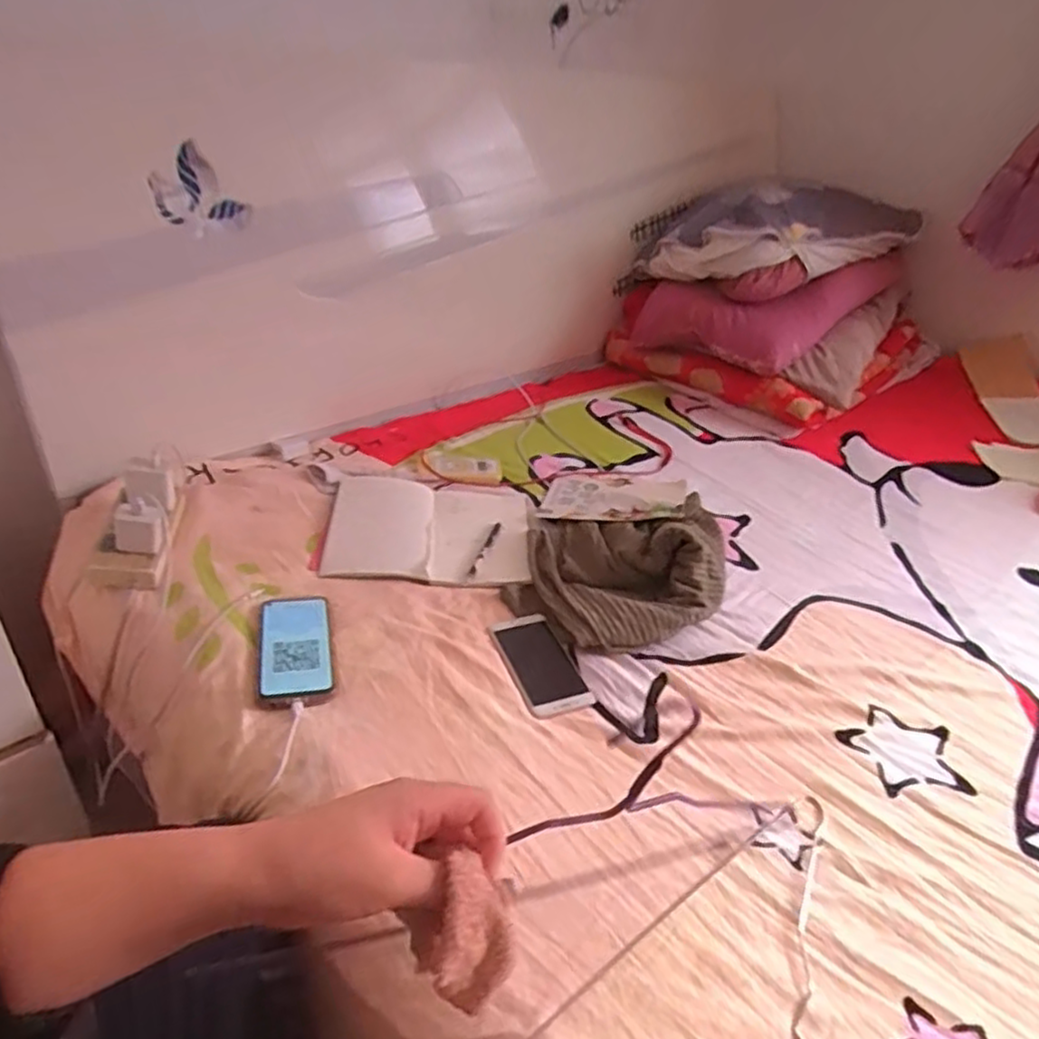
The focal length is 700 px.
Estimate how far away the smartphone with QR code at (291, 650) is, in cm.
78.0
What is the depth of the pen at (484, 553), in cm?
97.6
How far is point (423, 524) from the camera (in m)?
0.98
